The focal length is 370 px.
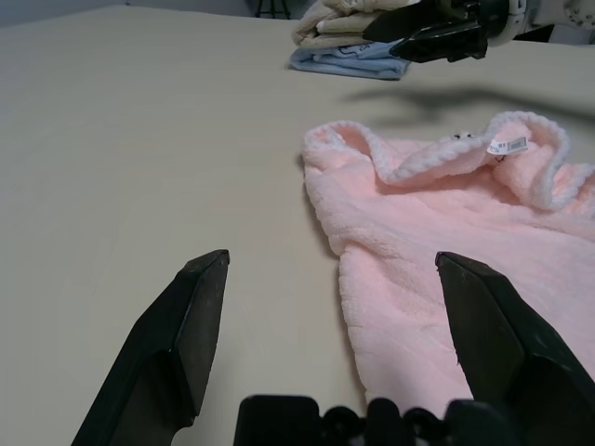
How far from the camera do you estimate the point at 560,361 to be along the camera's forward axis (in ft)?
0.22

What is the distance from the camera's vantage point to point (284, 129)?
390mm

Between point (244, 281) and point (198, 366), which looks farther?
point (244, 281)

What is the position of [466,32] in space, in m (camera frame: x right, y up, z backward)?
(0.150, 0.171, -0.323)

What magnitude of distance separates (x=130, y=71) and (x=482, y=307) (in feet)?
2.04

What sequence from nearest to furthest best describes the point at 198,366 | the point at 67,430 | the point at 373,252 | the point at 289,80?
the point at 198,366
the point at 67,430
the point at 373,252
the point at 289,80

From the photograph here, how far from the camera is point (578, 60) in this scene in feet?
1.80

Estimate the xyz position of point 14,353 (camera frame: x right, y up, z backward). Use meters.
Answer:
(-0.150, -0.068, -0.192)

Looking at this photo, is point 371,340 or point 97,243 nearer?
point 371,340

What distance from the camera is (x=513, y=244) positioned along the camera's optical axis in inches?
9.64

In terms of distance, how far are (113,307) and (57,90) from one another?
1.434 ft

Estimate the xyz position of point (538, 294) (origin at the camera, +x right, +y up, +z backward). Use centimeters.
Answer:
(14.2, -4.1, -21.3)

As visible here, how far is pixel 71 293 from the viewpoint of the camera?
0.22m

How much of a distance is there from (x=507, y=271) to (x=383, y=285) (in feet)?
0.27

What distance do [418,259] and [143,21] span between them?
3.020 ft

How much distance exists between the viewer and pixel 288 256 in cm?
24.0

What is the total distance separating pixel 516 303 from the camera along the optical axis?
84 mm

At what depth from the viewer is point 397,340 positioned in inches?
7.43

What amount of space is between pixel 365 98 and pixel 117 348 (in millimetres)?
389

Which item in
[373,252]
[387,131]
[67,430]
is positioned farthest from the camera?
[387,131]

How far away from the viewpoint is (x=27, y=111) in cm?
45.1

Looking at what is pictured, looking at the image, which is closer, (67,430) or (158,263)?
(67,430)

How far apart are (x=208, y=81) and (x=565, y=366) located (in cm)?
53.6
